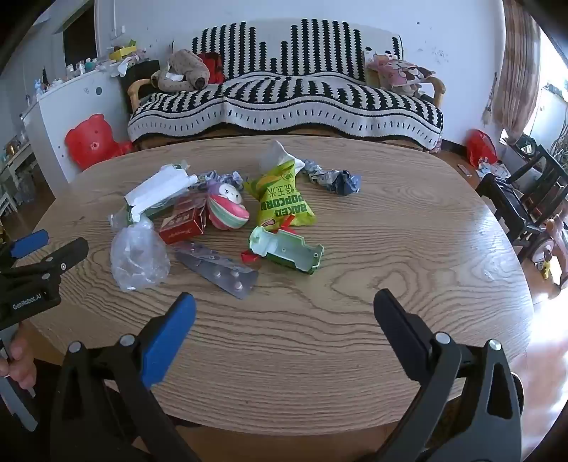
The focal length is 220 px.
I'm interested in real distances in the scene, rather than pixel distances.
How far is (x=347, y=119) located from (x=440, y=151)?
1.38 metres

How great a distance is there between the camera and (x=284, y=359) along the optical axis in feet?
0.56

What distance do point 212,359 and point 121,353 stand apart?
138 millimetres

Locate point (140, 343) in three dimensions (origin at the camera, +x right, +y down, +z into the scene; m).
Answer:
(-0.055, 0.042, 0.061)

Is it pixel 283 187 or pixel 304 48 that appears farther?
pixel 304 48

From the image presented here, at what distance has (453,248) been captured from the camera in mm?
248

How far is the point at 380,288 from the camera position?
0.22 m

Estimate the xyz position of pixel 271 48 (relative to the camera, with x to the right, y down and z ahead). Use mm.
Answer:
(-89, -1166, 1012)

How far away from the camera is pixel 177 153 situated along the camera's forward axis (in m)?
0.45

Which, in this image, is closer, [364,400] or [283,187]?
[364,400]

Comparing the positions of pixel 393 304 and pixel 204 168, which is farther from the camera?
pixel 204 168

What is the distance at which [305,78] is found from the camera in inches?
41.03

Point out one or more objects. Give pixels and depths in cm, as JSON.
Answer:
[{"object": "green popcorn bag", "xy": [282, 199], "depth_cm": 26.2}, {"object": "blister", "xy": [218, 272], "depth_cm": 23.1}, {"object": "striped pink toy", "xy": [227, 210], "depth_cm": 24.3}]

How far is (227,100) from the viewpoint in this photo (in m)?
0.81

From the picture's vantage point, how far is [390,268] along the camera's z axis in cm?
23.5

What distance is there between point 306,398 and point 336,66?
4.950ft

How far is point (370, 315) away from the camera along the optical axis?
198 mm

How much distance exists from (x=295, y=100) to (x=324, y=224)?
75.5cm
